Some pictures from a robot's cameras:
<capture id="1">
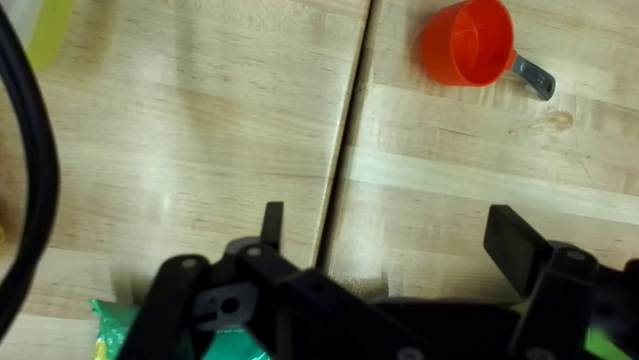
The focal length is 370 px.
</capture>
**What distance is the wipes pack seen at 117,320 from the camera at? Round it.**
24 centimetres.

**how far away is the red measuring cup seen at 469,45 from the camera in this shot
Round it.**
30 centimetres.

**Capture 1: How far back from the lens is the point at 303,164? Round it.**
29 centimetres.

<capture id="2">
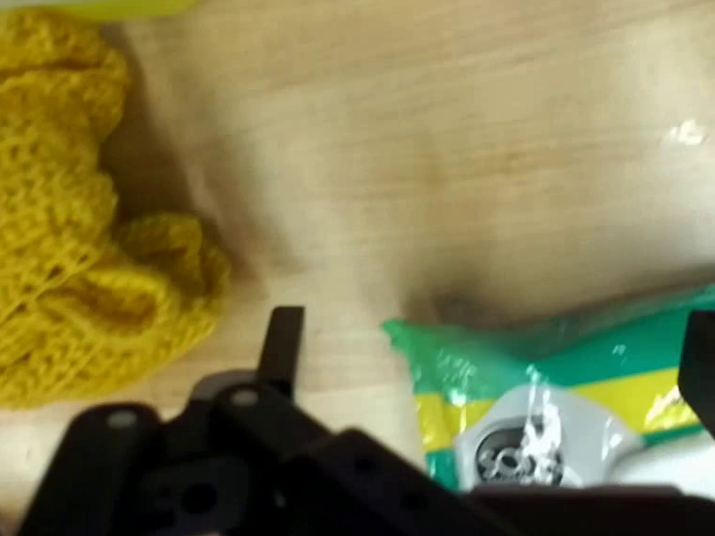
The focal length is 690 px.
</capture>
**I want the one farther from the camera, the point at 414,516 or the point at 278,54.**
The point at 278,54.

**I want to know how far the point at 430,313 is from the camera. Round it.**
29 centimetres.

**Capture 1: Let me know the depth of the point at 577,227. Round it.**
34 centimetres.

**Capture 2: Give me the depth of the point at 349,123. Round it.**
29 centimetres.

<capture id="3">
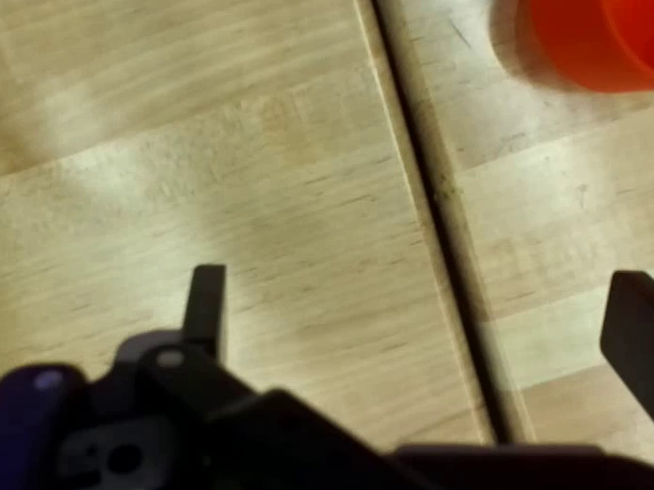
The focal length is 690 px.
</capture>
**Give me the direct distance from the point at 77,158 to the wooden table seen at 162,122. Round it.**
3 centimetres.

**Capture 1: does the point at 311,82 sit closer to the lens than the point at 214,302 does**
No.

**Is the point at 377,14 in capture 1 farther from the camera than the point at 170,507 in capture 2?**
Yes.

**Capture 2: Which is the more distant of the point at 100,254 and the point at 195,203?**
The point at 195,203.

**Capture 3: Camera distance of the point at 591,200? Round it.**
23 centimetres.

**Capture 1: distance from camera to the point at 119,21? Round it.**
25 centimetres.

